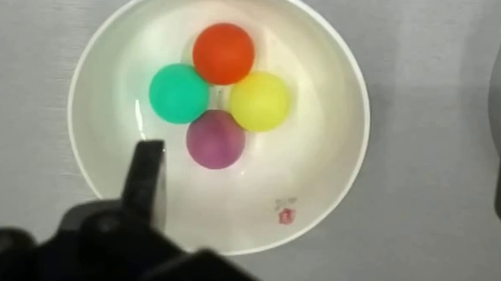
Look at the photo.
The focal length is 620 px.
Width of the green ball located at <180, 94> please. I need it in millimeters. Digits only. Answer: 37
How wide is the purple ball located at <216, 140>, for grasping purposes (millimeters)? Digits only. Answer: 36
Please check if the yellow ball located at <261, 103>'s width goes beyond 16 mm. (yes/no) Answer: Yes.
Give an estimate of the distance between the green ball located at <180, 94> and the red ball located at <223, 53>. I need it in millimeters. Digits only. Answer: 39
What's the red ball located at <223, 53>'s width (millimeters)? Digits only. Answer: 39
